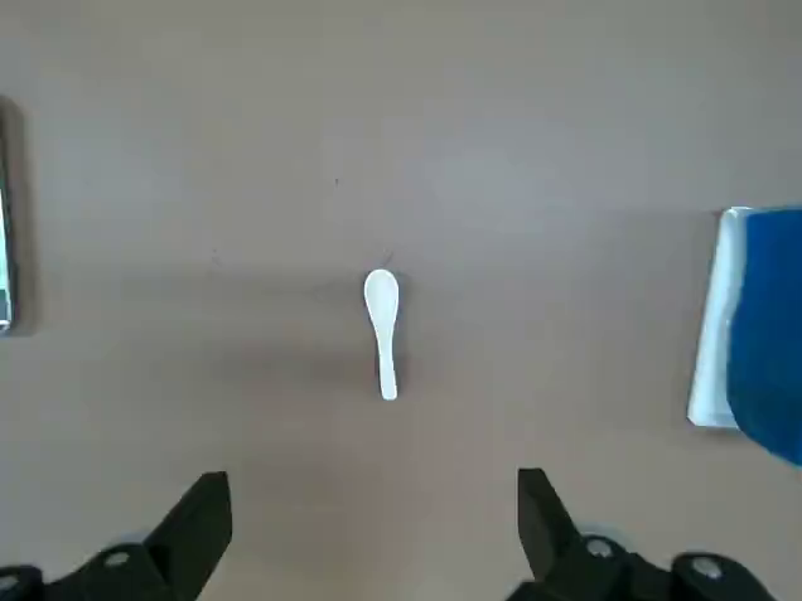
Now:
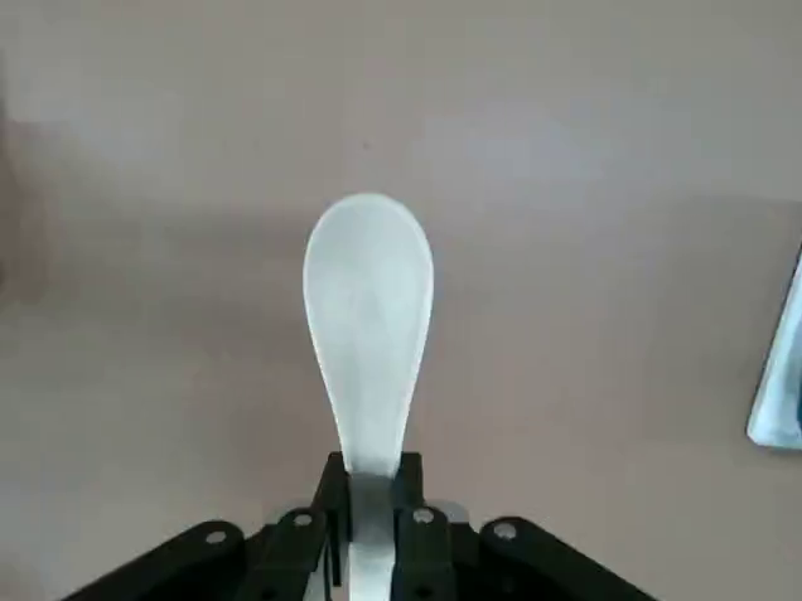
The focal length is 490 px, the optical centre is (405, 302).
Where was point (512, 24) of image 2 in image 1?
[453, 74]
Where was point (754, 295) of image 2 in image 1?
[680, 292]
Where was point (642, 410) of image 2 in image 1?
[592, 400]
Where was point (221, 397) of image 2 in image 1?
[215, 406]
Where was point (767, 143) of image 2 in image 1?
[674, 162]
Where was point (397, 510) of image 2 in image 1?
on the gripper
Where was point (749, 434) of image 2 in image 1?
[689, 417]
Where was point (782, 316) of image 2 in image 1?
[705, 310]
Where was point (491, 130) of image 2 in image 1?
[441, 161]
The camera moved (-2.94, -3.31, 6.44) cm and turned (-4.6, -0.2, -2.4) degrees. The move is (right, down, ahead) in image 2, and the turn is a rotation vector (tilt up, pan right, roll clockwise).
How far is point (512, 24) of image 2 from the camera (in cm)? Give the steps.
In image 1: (453, 74)
Lens distortion: small
Without the rotation = (453, 74) rotated by (4.6, 0.2, 2.4) degrees = (468, 26)
Parallax in x = 468 - 512 = -44 px
Pixels from centre = 468 - 405 = 63 px
Depth = (focal length * move right - pixels from centre * move ahead) / parallax = (490 * (-2.94) - 63 * 6.44) / (-44) = (-1440.6 - 405.72) / (-44) = -1846.32 / (-44) = 42.0 cm
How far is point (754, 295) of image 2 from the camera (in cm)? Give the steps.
In image 1: (680, 292)
Lens distortion: small
Without the rotation = (680, 292) rotated by (4.6, 0.2, 2.4) degrees = (684, 264)
Parallax in x = 684 - 754 = -70 px
Pixels from centre = 684 - 405 = 279 px
Depth = (focal length * move right - pixels from centre * move ahead) / parallax = (490 * (-2.94) - 279 * 6.44) / (-70) = (-1440.6 - 1796.76) / (-70) = -3237.36 / (-70) = 46.2 cm
